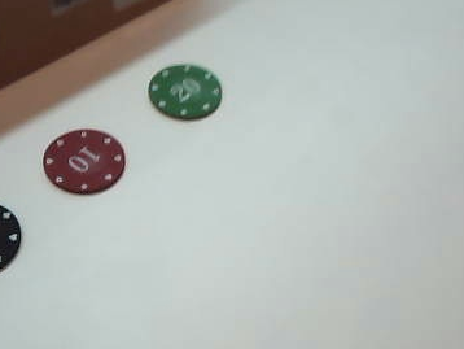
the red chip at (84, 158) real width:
3.8 cm
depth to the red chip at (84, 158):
28.0 cm
